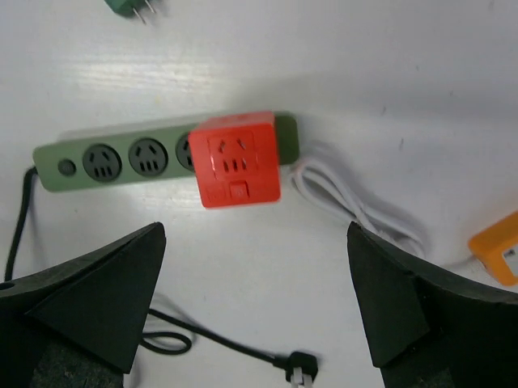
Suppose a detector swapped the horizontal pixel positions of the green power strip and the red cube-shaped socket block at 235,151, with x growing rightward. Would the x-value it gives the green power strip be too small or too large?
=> Too large.
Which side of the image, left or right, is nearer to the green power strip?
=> Left.
